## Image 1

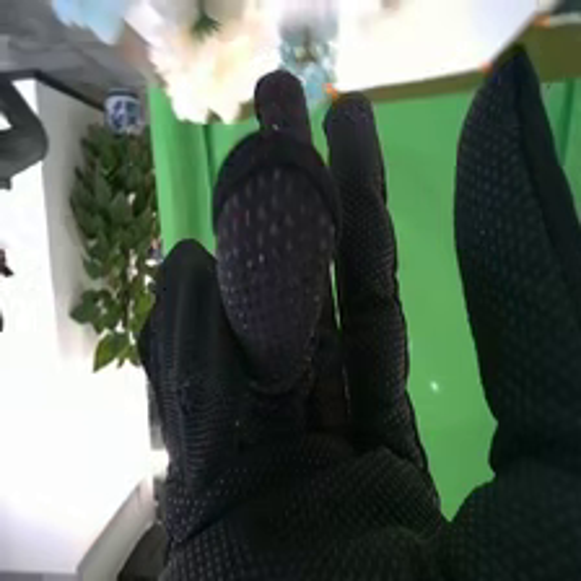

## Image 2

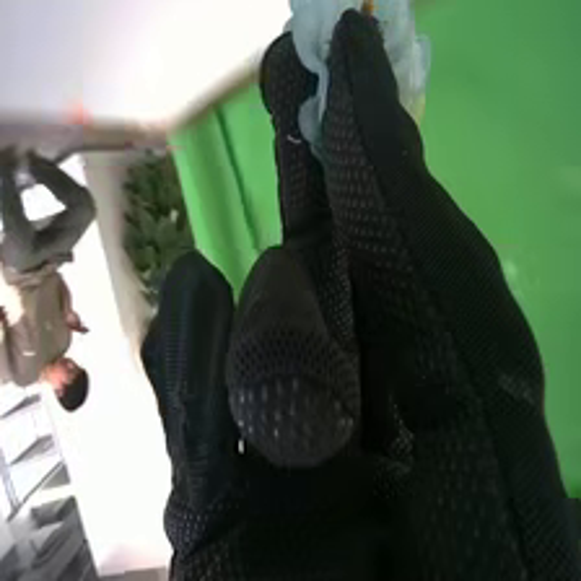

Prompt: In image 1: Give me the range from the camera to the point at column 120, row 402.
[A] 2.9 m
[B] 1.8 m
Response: A

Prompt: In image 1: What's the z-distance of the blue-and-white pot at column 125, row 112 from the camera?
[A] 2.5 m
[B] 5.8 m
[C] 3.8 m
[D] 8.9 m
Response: A

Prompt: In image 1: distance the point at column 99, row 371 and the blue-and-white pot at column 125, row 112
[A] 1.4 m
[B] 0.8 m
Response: A

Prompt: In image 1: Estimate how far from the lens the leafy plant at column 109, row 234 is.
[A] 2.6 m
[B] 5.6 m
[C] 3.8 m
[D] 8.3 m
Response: A

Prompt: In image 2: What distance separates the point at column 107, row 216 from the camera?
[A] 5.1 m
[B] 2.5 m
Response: B

